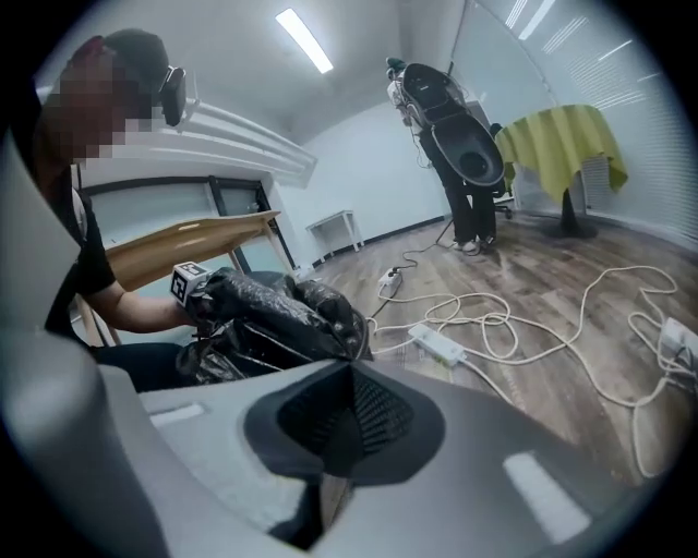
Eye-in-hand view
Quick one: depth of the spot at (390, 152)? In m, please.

2.55

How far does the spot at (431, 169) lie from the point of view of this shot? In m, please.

2.49

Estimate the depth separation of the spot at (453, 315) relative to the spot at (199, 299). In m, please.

0.26

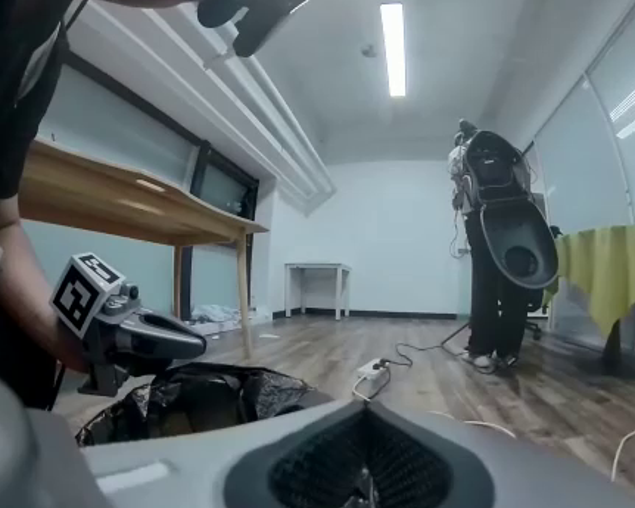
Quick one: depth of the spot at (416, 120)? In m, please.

3.49

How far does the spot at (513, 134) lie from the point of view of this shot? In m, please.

2.38

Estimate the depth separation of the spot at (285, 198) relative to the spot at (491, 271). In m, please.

2.25

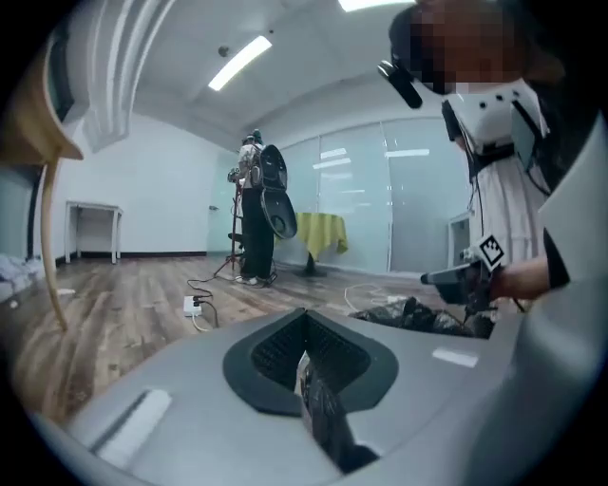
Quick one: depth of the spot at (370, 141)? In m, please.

1.90

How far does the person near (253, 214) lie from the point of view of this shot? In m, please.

1.22

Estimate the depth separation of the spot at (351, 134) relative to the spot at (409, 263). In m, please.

0.46

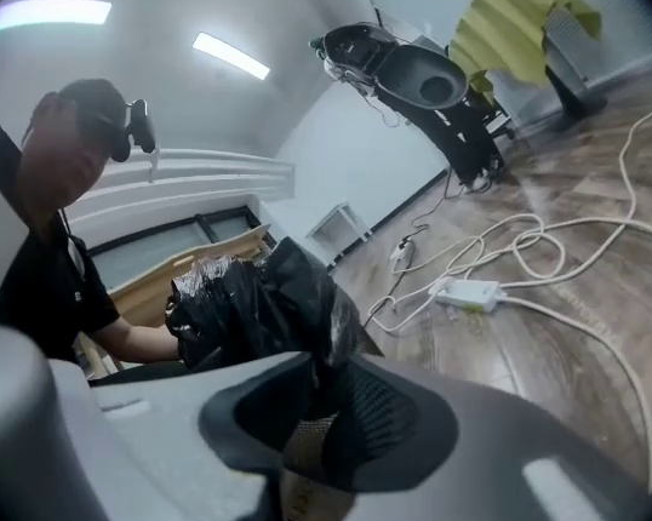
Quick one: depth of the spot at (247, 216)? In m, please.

2.93

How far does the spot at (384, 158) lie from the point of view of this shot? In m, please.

2.76

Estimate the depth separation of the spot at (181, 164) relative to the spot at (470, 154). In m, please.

0.73

